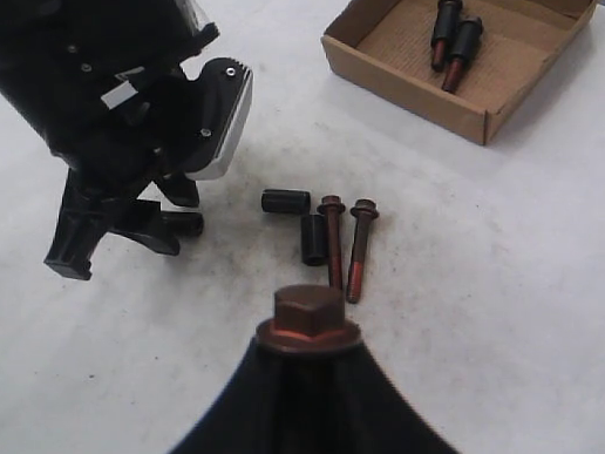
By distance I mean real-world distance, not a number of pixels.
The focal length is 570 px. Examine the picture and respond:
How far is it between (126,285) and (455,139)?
0.272m

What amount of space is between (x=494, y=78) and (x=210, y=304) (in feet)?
0.917

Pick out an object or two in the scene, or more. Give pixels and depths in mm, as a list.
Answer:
- rusty brown bolt (315, 318): 106 mm
- sleeve (313, 239): 404 mm

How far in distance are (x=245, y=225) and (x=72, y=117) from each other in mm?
176

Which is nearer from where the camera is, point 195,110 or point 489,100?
point 195,110

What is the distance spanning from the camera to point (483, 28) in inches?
18.48

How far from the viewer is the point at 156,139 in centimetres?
32.5

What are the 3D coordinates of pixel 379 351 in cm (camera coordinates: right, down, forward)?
(5.0, 8.0, 37.3)

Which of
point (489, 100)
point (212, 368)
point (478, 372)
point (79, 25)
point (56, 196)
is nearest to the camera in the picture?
point (79, 25)

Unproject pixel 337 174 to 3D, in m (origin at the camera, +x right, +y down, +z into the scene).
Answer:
(0.027, -0.041, 0.444)

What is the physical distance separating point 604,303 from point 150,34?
304mm

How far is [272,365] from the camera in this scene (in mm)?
101

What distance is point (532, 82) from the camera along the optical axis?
1.384ft

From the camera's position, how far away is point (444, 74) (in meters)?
0.464

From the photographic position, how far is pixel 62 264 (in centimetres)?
33.1

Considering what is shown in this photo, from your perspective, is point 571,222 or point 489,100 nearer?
point 571,222

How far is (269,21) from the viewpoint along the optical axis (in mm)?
540

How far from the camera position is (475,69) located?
1.508ft
